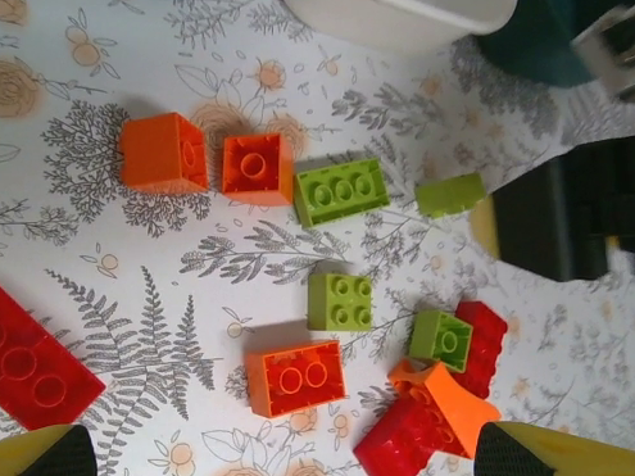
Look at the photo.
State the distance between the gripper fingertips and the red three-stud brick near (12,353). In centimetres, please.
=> 14.4 cm.
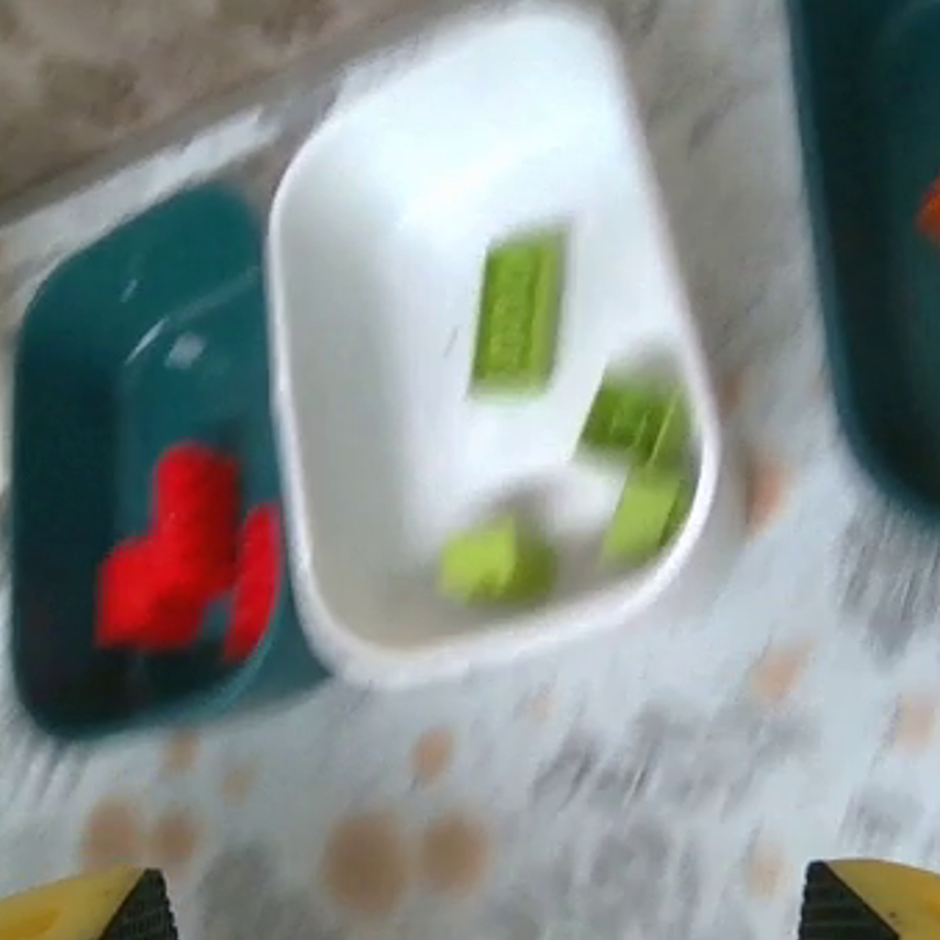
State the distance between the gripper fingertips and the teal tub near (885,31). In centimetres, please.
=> 39.4 cm.
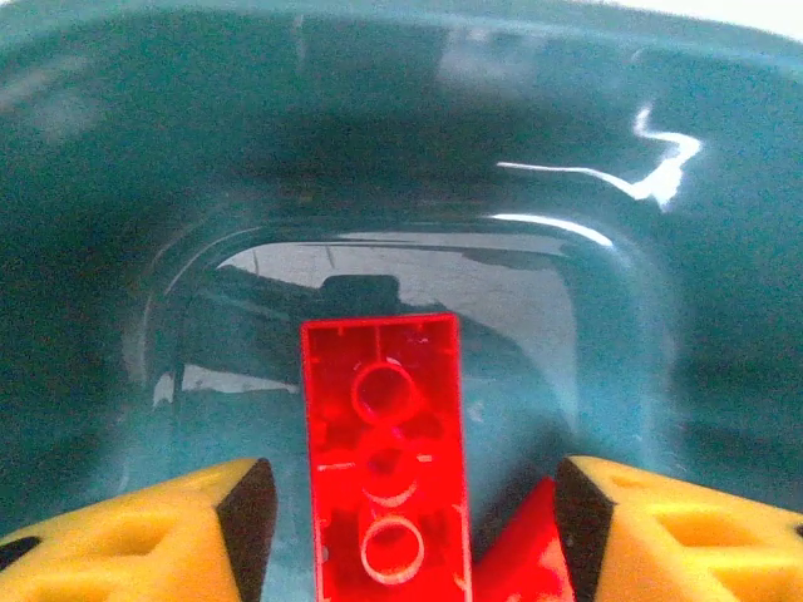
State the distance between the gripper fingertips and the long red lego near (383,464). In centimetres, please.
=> 0.8 cm.
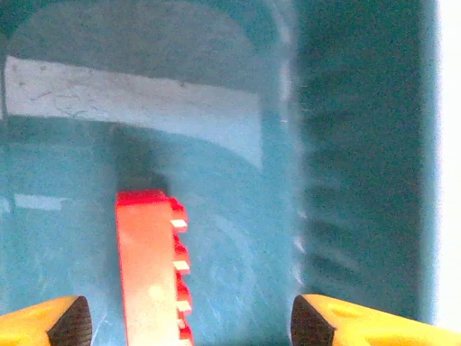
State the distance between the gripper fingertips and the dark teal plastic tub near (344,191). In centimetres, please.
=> 8.0 cm.
